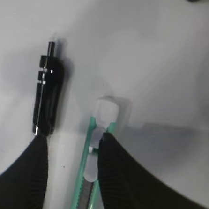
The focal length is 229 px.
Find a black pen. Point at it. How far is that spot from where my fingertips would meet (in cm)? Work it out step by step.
Where the fingertips would meet: pixel (71, 140), depth ≈ 12.1 cm
Black pen: pixel (47, 101), depth ≈ 13.8 cm
Forward = object depth − fingertip depth = 13.8 − 12.1 = 1.7 cm
Right of the fingertips ≈ -1.5 cm
Down from the fingertips ≈ -2.0 cm
Straight-line distance = √(forward² + right² + down²) = √(1.7² + (-1.5)² + (-2.0)²) = 3.0 cm
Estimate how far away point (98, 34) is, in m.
0.139
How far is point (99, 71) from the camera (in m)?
0.141
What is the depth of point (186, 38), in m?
0.132
